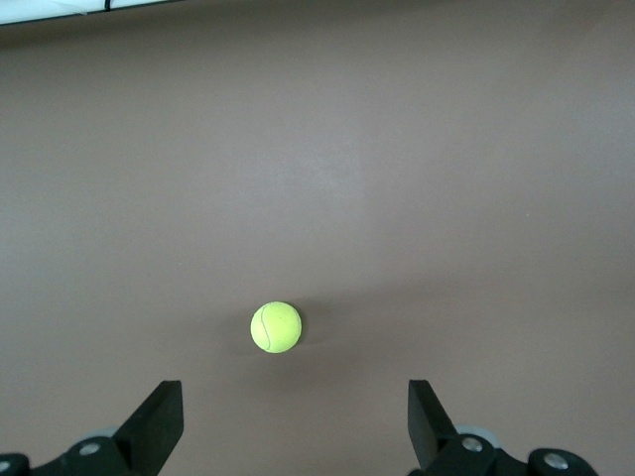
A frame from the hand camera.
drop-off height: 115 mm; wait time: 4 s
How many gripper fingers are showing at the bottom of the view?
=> There are two gripper fingers.
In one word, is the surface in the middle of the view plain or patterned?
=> Plain
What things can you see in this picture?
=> A tennis ball and two black gripper fingers
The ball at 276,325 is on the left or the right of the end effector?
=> My answer: left.
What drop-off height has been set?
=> The drop-off height is set to 115 mm.
